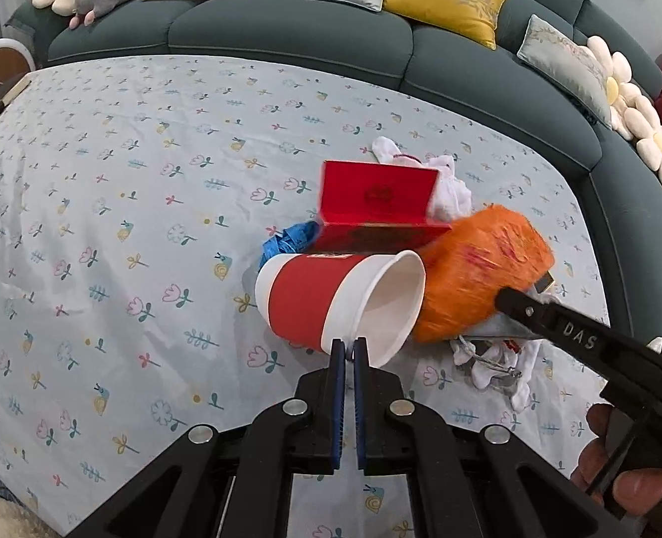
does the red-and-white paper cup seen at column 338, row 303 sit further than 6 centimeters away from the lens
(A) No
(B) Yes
B
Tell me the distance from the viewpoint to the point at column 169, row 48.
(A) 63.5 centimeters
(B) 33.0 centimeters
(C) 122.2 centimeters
A
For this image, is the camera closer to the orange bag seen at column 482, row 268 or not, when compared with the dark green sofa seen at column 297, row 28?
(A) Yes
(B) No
A
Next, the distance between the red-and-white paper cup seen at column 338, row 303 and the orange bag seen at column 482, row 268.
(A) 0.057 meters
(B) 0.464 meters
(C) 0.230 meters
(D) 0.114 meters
D
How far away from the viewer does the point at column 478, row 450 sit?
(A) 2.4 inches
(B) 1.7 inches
A
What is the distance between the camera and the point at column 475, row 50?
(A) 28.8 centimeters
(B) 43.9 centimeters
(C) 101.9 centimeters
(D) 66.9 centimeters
D
